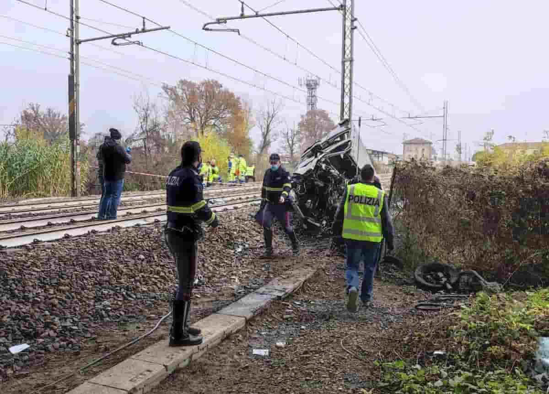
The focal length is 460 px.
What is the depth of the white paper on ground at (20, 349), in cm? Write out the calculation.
Endpoints: (9, 351), (29, 345)
Real size: about 21.3 cm
Apparent size = sqrt((29 - 9)^2 + (351 - 345)^2) = 21 px
Distance = focal length * real size / apparent size = 460 * 21.3 / 21 = 466.6 cm
